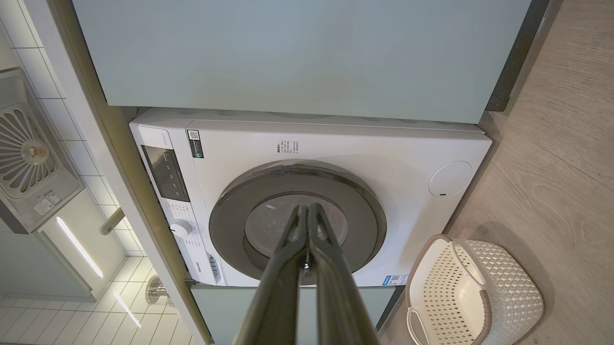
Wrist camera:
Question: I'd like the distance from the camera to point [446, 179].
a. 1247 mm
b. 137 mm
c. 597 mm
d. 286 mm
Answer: c

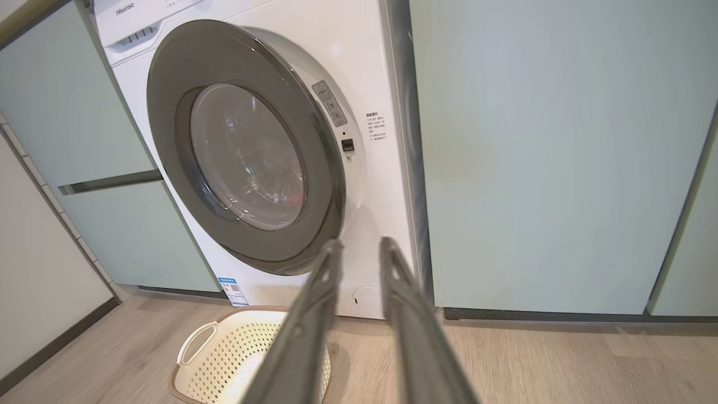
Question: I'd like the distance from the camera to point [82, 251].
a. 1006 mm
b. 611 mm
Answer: a

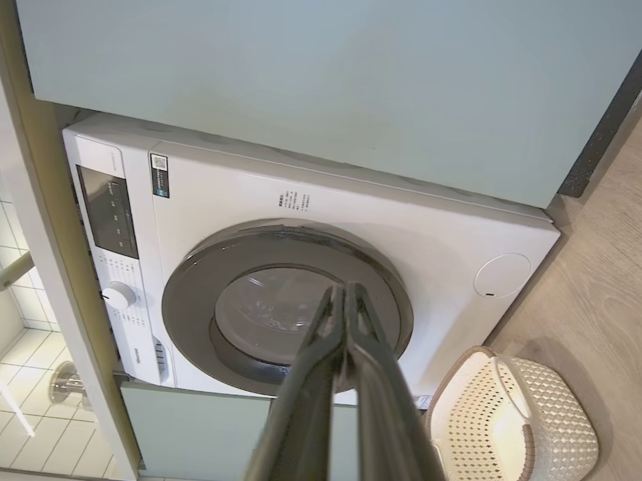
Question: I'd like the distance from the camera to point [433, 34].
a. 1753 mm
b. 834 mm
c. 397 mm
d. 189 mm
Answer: c

